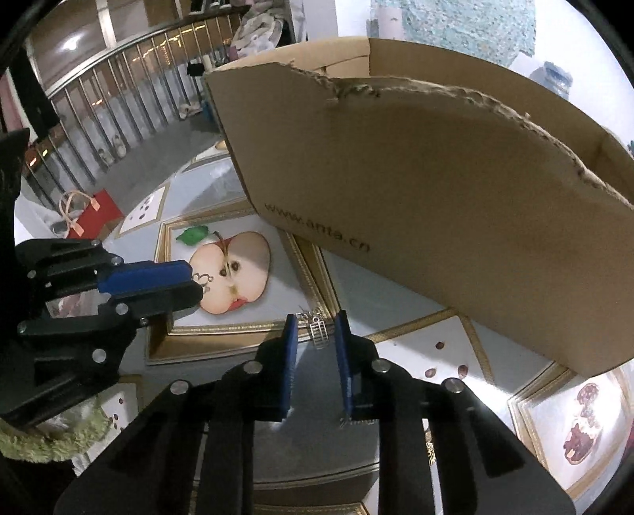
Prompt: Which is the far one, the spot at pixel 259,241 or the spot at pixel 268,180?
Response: the spot at pixel 259,241

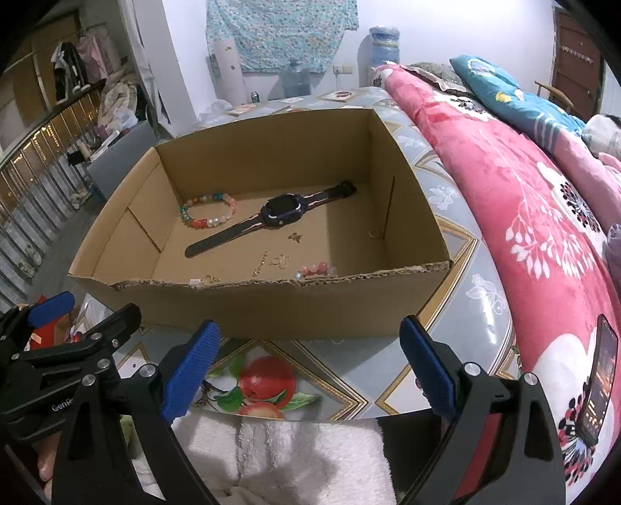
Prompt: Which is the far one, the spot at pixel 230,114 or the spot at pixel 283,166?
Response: the spot at pixel 230,114

